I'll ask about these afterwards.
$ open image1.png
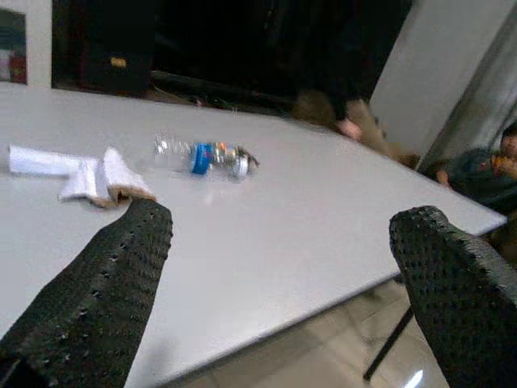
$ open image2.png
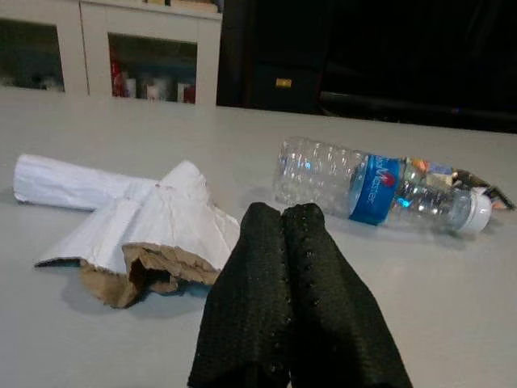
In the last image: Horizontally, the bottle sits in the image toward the right.
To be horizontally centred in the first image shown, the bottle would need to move right.
